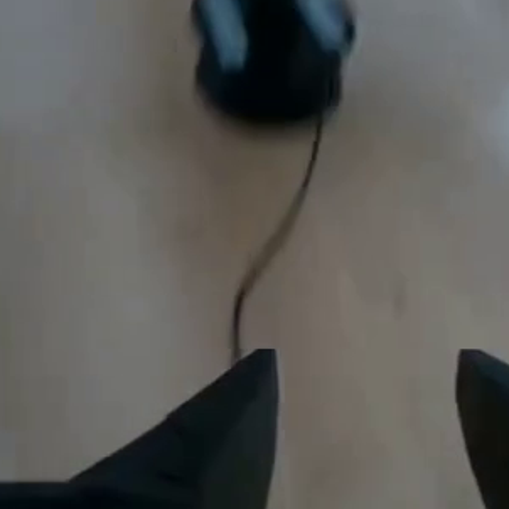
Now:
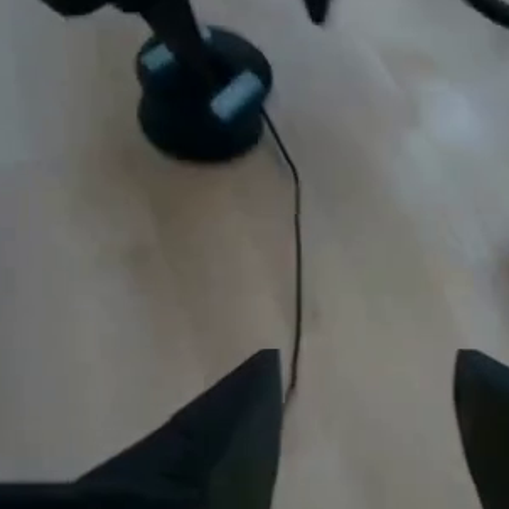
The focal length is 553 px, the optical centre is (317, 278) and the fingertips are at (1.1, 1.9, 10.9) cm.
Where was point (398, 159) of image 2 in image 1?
[503, 113]
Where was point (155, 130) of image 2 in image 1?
[214, 86]
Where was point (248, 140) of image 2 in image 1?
[326, 101]
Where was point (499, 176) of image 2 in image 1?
out of view
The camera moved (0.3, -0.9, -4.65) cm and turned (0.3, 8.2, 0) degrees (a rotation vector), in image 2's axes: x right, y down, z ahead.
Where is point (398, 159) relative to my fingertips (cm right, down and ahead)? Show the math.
In image 1: (503, 113)
Lens distortion: small
Corrected for the turn = (503, 113) rotated by (-0.3, -8.2, 0) degrees = (418, 122)
Parallax in y = 122 - 159 = -37 px
Pixels from centre = 122 - 278 = -156 px
Depth = (focal length * move down - pixels from centre * move ahead) / parallax = (553 * (-0.9) - (-156) * (-4.65)) / (-37) = (-497.7 - 725.4) / (-37) = -1223.1 / (-37) = 33.1 cm
Right of the camera = (x - centre x) * depth / focal length = (398 - 317) * 33.1 / 553 = 4.8 cm
Down from the camera = (y - centre y) * depth / focal length = (159 - 278) * 33.1 / 553 = -7.1 cm
Offset = (right, down, depth) - fingertips = (4.8, -7.1, 33.1) - (1.1, 1.9, 10.9) = (3.7, -9.0, 22.2) cm
Is that point where the fingertips would close? no
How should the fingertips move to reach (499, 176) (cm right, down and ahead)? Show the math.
In image 1: out of view, so can't triangulate
Estimated depth ~ 33.8 cm
Right of the camera = (x - centre x) * depth / focal length = (499 - 317) * 33.8 / 553 = 11.1 cm
Down from the camera = (y - centre y) * depth / focal length = (176 - 278) * 33.8 / 553 = -6.2 cm
Offset = (right, down, depth) - fingertips = (11.1, -6.2, 33.8) - (1.1, 1.9, 10.9) = (10.0, -8.1, 22.9) cm
Is that point where the fingertips would close? no
